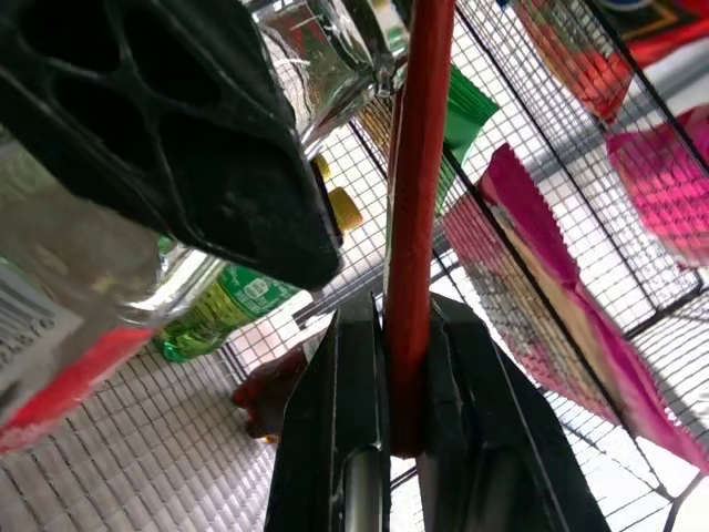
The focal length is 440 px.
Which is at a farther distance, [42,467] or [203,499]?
[203,499]

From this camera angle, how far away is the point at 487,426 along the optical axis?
0.061 metres

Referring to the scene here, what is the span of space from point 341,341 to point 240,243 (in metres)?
0.023

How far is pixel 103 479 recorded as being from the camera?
170mm

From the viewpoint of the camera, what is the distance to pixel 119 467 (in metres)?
0.181

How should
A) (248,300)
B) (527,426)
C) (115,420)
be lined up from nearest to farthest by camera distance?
(527,426)
(115,420)
(248,300)

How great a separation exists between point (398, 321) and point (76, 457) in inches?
6.23

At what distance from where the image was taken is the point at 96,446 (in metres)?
0.177

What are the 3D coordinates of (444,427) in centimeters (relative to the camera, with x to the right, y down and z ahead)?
(1.4, 2.3, 6.3)

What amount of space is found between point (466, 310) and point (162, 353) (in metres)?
0.240

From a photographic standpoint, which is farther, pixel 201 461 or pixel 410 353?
pixel 201 461

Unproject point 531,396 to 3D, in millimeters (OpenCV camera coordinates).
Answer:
(27, 19, 66)

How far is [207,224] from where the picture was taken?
6.4 cm

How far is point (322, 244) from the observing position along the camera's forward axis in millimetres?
72

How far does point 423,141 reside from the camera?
70 millimetres

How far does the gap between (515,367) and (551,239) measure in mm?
139

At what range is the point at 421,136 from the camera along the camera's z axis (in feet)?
0.230

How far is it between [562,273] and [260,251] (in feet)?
0.532

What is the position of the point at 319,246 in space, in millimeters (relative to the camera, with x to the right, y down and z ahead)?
(-5, -3, 71)

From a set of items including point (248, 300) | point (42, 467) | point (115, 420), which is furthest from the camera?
point (248, 300)

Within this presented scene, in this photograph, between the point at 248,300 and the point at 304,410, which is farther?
the point at 248,300

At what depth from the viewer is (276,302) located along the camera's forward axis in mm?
278
